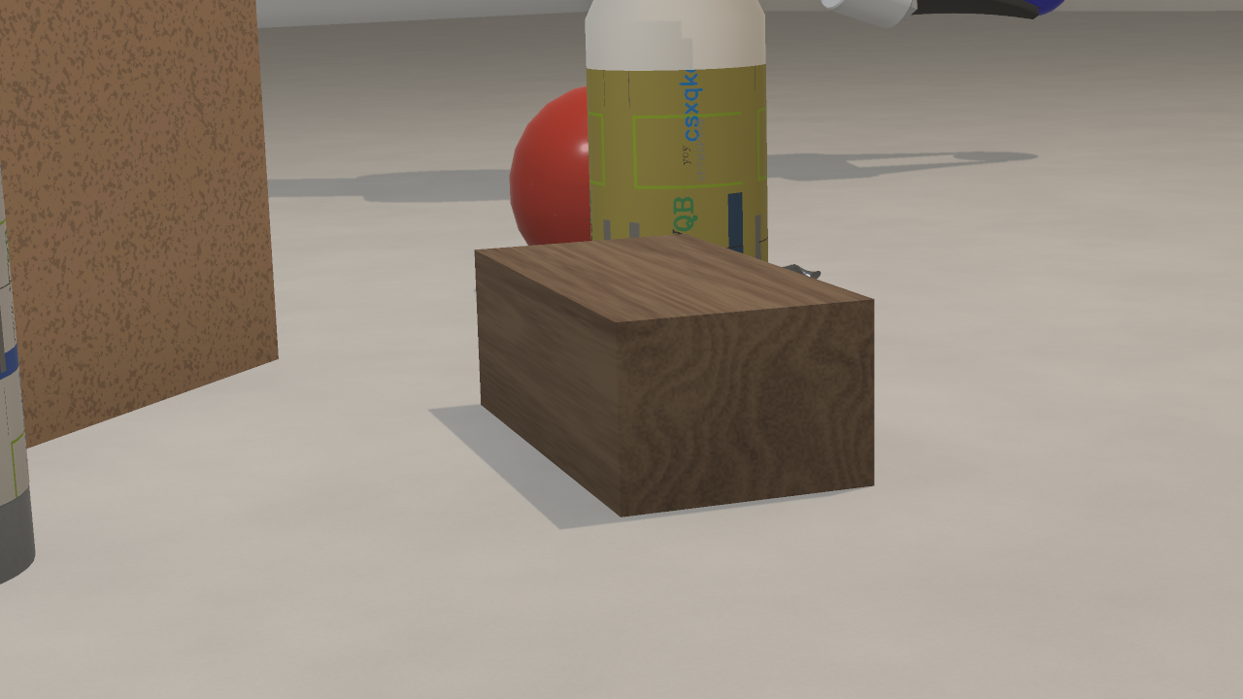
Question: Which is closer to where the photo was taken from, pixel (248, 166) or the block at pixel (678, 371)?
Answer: the block at pixel (678, 371)

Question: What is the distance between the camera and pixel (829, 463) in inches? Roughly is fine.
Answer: 16 inches

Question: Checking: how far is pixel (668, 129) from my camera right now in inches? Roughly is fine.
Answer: 21 inches

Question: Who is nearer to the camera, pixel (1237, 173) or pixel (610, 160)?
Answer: pixel (610, 160)

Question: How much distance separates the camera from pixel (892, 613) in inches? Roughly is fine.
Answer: 13 inches

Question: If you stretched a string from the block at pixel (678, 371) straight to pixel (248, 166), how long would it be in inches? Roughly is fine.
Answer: 8 inches

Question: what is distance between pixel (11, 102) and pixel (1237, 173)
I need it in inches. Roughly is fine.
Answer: 27 inches

